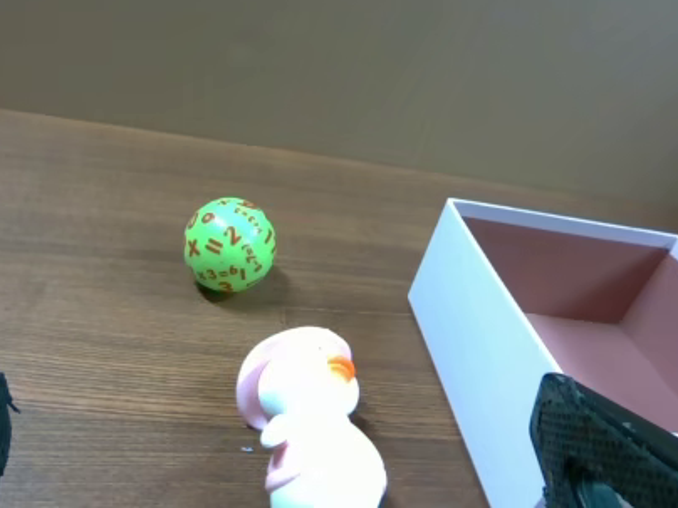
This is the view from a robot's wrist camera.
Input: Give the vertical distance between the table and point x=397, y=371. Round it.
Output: 0 cm
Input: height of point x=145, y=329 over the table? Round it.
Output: 0 cm
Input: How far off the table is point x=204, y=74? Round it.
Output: 7 cm
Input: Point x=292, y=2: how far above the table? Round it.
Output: 16 cm
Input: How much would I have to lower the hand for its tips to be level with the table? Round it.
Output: 17 cm
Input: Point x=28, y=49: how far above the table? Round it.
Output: 7 cm
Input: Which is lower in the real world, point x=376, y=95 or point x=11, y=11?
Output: point x=376, y=95
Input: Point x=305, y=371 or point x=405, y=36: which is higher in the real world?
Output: point x=405, y=36
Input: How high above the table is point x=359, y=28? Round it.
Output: 15 cm
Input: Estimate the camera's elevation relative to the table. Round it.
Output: 25 cm
